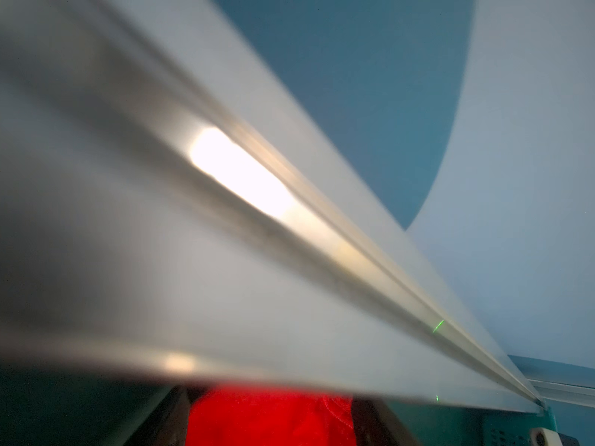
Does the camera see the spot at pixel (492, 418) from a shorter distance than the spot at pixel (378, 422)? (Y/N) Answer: N.
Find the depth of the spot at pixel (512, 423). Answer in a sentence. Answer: Its depth is about 18.2 in.
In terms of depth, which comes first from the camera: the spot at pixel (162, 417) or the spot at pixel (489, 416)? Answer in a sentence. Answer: Pretty sure it's the spot at pixel (162, 417).
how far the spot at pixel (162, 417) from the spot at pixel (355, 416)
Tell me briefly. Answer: About 2.5 in.
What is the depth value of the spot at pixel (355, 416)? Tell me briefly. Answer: Depth: 3.4 in.
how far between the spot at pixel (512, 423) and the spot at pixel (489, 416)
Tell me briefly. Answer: Close to 1.4 in.
